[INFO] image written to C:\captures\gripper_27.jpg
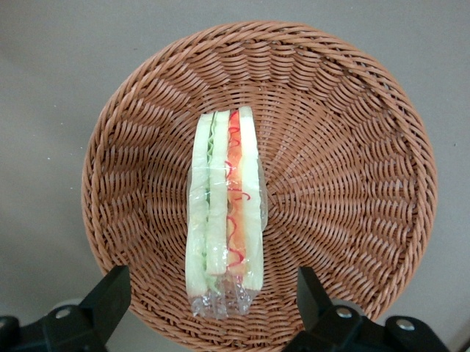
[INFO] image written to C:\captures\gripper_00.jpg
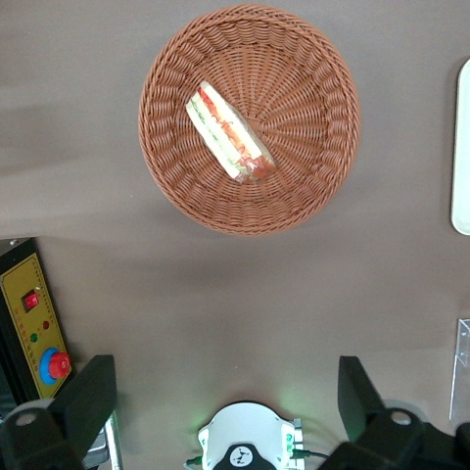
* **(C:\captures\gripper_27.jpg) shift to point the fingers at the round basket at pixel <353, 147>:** right: 12.2 centimeters and up: 6.5 centimeters
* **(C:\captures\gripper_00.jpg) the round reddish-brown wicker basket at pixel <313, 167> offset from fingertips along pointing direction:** 41.0 centimeters
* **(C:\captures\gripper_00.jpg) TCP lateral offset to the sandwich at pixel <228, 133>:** left: 2.2 centimeters
